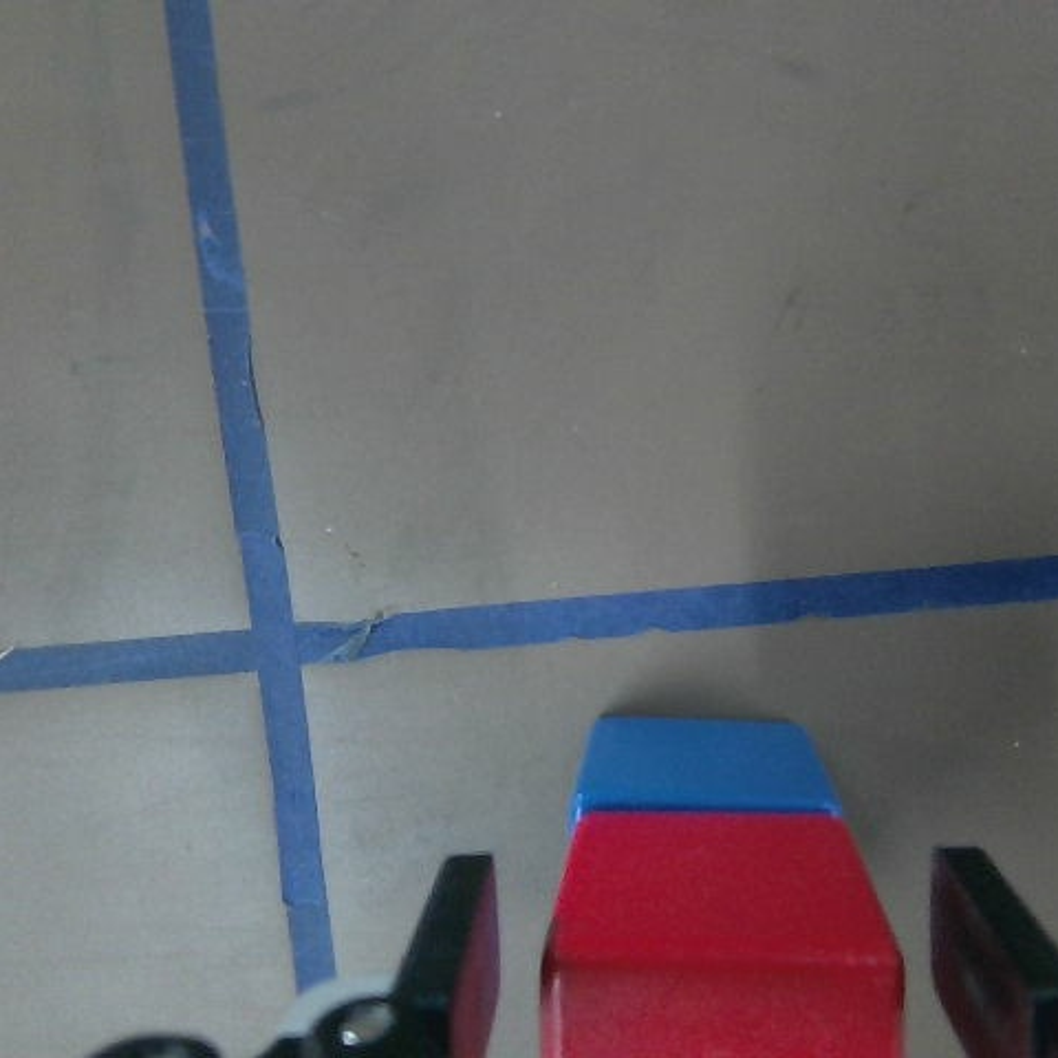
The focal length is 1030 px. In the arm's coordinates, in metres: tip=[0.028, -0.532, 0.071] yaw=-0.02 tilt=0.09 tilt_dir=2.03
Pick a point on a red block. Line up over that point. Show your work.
Red block: at (715, 935)
Going straight down, the gripper lands at: (710, 898)
Offset right in the picture ≈ 0.000 m
Offset up in the picture ≈ 0.002 m
Picture right, in the arm's axes = (cos(yaw), sin(yaw)) = (cos(-0.02), sin(-0.02)) = (1.000, -0.020)
Picture up, in the arm's axes = (-sin(yaw), cos(yaw)) = (0.020, 1.000)
Move = offset right × picture right + offset up × picture up = 0.000 × (1.000, -0.020) + 0.002 × (0.020, 1.000) = (0.000, 0.002) m
Target = tip + move = (0.028, -0.532) + (0.000, 0.002) = (0.028, -0.530) m
Length of the move = √(0.000² + 0.002²) = 0.002 m
Already lined up (within 0.02 m)? 0.002 < 0.02, so yes
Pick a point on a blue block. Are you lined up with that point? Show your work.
Blue block: at (646, 761)
Going straight down, the gripper lands at: (710, 898)
Offset right in the picture ≈ -0.011 m
Offset up in the picture ≈ 0.010 m
Picture right, in the arm's axes = (cos(yaw), sin(yaw)) = (cos(-0.02), sin(-0.02)) = (1.000, -0.020)
Picture up, in the arm's axes = (-sin(yaw), cos(yaw)) = (0.020, 1.000)
Move = offset right × picture right + offset up × picture up = -0.011 × (1.000, -0.020) + 0.010 × (0.020, 1.000) = (-0.011, 0.010) m
Target = tip + move = (0.028, -0.532) + (-0.011, 0.010) = (0.017, -0.522) m
Length of the move = √((-0.011)² + 0.010²) = 0.015 m
Lined up (within 0.02 m)? 0.015 < 0.02, so yes
